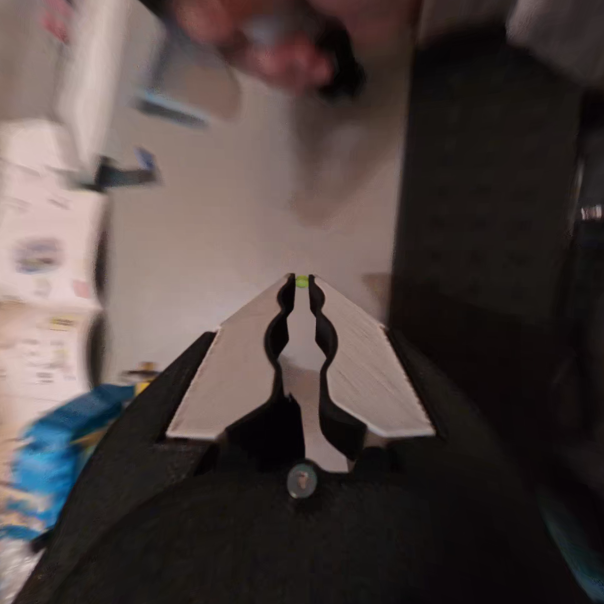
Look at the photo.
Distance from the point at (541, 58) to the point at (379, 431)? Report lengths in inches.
About 9.5 inches.
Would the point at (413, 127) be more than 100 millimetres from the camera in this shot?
Yes.
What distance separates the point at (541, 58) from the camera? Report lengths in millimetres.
About 166 millimetres.
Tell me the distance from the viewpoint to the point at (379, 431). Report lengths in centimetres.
About 6.4 centimetres.
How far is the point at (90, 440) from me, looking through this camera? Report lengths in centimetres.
About 12.7 centimetres.
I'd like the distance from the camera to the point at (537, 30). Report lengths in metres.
About 0.152 metres.
